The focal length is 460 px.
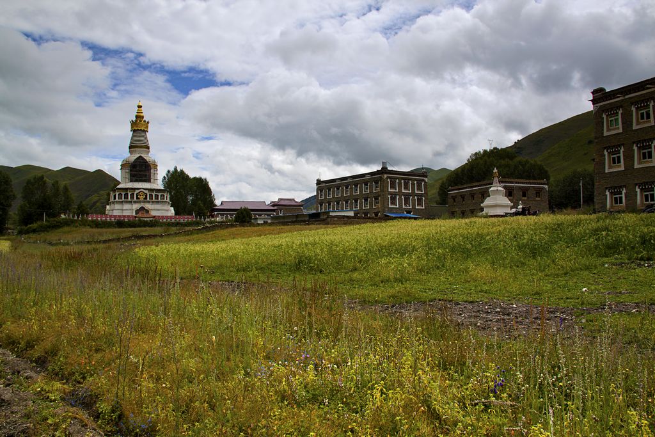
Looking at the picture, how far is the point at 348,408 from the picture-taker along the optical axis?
517 cm

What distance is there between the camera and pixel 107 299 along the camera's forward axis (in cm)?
876

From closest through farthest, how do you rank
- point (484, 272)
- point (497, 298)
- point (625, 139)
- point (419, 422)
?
point (419, 422)
point (497, 298)
point (484, 272)
point (625, 139)

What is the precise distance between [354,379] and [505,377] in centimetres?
197

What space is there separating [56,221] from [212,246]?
4396cm

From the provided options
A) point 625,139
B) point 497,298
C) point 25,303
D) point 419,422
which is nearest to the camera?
point 419,422

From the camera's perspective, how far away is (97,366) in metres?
6.08

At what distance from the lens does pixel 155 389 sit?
539cm

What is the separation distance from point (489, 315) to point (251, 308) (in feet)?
17.0

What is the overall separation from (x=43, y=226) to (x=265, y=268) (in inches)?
2031

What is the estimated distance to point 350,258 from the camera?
19.1 m

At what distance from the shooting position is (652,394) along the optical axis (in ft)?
17.2

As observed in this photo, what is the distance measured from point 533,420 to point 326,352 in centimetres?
272

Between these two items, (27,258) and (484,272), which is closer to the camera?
(484,272)

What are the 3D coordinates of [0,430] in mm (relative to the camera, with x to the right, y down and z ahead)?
(-3329, 2165, 4688)

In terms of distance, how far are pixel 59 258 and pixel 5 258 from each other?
17.0ft

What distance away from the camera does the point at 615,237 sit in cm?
1731

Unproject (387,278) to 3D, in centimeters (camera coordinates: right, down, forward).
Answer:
(202, 203, 1550)

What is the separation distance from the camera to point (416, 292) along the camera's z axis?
13102 millimetres

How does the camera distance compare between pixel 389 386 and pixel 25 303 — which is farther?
pixel 25 303

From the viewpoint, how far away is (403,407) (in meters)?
5.06

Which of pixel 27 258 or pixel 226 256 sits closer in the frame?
pixel 27 258

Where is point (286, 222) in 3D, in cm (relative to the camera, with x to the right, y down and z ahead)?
(-396, 37, 4481)
